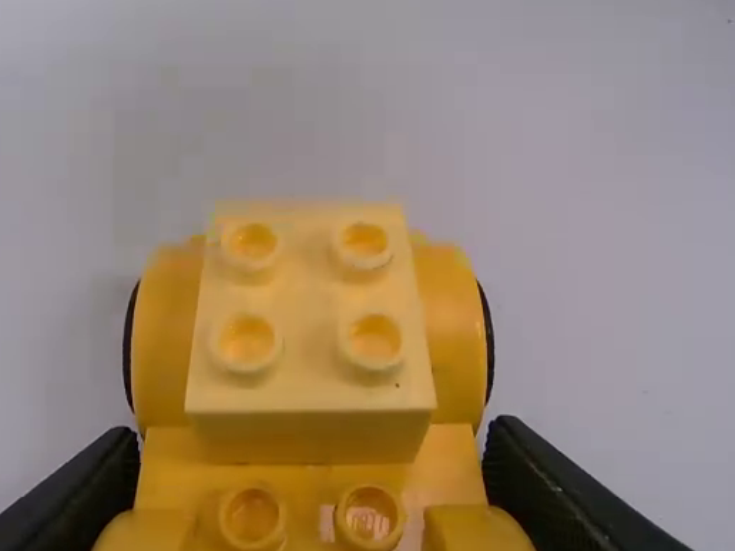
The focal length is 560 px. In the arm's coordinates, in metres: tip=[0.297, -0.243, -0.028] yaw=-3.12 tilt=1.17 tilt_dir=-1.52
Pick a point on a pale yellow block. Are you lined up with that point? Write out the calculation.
Pale yellow block: at (309, 281)
Where the gripper would land if it went straight down: (309, 453)
Error right in the image ≈ 0.001 m
Error up in the image ≈ 0.015 m
Image right, in the arm's axes = (cos(yaw), sin(yaw)) = (cos(-3.12), sin(-3.12)) = (-1.000, -0.022)
Image up, in the arm's axes = (-sin(yaw), cos(yaw)) = (0.022, -1.000)
Move = error right × image right + error up × image up = 0.001 × (-1.000, -0.022) + 0.015 × (0.022, -1.000) = (-0.001, -0.015) m
Goal = tip + move = (0.297, -0.243) + (-0.001, -0.015) = (0.296, -0.258) m
Distance to move = √((-0.001)² + (-0.015)²) = 0.015 m
Lined up (within 0.02 m)? 0.015 < 0.02, so yes
